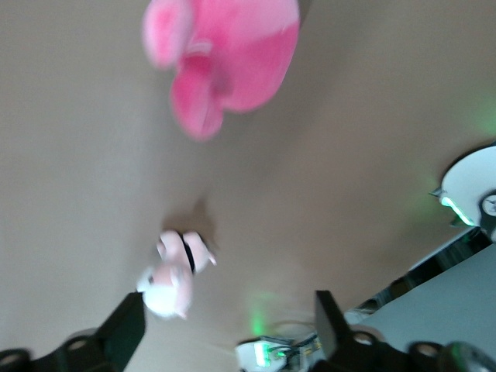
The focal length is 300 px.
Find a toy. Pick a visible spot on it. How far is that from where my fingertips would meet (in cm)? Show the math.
Where the fingertips would meet: pixel (230, 296), depth ≈ 16.4 cm
Toy: pixel (166, 284), depth ≈ 59.3 cm
Ahead = object depth − fingertip depth = 59.3 − 16.4 = 42.9 cm
Right of the fingertips ≈ -15.5 cm
Down from the fingertips ≈ 13.4 cm
Straight-line distance = √(ahead² + right² + down²) = √(42.9² + (-15.5)² + 13.4²) = 47.5 cm
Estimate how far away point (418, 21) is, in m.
0.410
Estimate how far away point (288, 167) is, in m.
0.583
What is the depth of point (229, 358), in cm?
135.4
